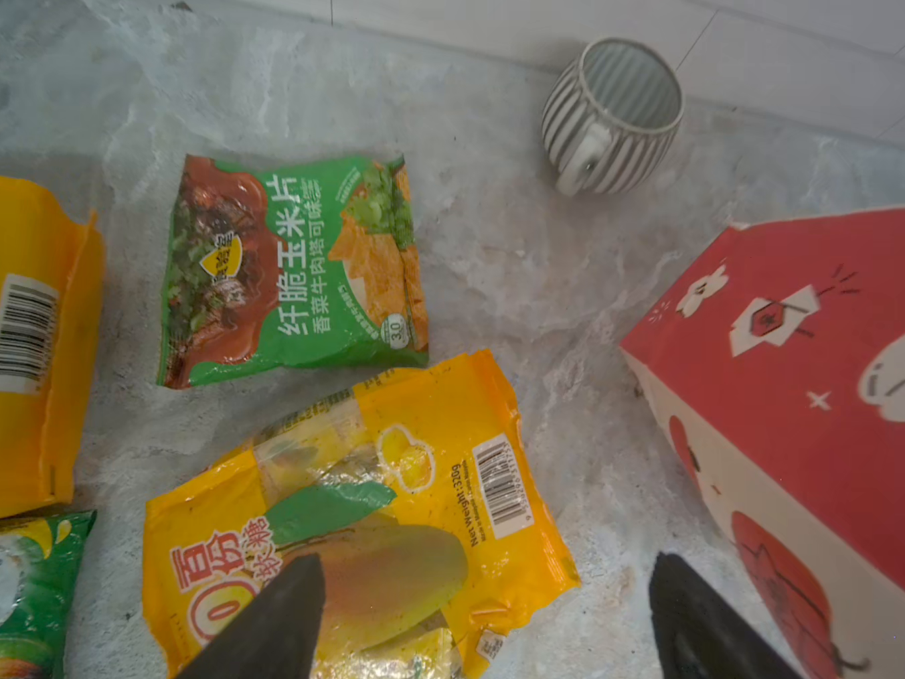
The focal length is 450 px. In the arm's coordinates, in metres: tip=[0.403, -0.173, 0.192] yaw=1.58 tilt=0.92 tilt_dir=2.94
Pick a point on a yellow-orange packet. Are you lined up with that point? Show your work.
Yellow-orange packet: at (422, 518)
Where the gripper would land, going straight down: (407, 555)
Error right in the image: about 0.007 m
Error up in the image: about 0.015 m
Image right, in the arm's axes = (cos(yaw), sin(yaw)) = (cos(1.58), sin(1.58)) = (-0.009, 1.000)
Image up, in the arm's axes = (-sin(yaw), cos(yaw)) = (-1.000, -0.009)
Move = error right * image right + error up * image up = 0.007 * (-0.009, 1.000) + 0.015 * (-1.000, -0.009) = (-0.015, 0.007) m
New position = tip + move = (0.403, -0.173) + (-0.015, 0.007) = (0.388, -0.166) m
Distance to move = sqrt((-0.015)^2 + 0.007^2) = 0.017 m
Lined up (within 0.02 m)? 0.017 < 0.02, so yes
